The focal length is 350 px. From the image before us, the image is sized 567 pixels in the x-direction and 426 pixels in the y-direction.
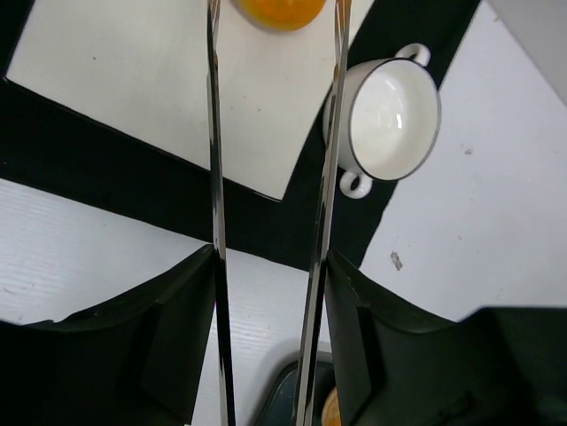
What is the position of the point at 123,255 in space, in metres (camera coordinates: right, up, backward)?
(-0.133, -0.032, -0.287)

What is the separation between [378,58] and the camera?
0.33m

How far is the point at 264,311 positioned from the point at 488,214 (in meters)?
0.35

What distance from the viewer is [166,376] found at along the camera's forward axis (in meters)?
0.09

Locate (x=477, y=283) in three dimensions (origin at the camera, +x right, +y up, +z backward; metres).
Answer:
(0.298, -0.103, -0.530)

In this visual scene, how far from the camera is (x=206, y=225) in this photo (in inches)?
11.92

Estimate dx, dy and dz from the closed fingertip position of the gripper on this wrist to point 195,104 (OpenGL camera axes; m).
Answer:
(-0.060, 0.100, -0.110)

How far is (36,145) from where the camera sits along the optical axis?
23.2cm

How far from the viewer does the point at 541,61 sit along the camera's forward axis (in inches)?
17.34

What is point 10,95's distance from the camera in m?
0.22

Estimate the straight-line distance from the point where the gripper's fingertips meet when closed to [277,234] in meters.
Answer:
0.19

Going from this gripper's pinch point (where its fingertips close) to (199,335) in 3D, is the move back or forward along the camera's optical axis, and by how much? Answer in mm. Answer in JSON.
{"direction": "back", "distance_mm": 31}

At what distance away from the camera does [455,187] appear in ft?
1.47

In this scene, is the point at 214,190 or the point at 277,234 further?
the point at 277,234

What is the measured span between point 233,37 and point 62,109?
128 mm

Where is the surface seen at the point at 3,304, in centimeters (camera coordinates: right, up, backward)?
(-21.1, -6.6, -25.9)

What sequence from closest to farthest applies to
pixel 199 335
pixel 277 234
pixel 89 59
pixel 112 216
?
pixel 199 335 → pixel 89 59 → pixel 112 216 → pixel 277 234

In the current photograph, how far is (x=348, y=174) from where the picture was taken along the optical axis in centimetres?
33.2

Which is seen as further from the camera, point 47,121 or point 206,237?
point 206,237

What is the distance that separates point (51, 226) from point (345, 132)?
242 millimetres

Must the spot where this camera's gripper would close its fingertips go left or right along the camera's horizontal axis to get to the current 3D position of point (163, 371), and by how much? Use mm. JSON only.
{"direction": "left", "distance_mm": 23}

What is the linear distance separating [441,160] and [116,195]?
36.2 centimetres

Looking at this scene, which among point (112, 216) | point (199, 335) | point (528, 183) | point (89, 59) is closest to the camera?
point (199, 335)

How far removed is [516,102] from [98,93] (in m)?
0.49

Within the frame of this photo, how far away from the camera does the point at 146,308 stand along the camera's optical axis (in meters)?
0.08

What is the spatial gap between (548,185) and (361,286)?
1.950ft
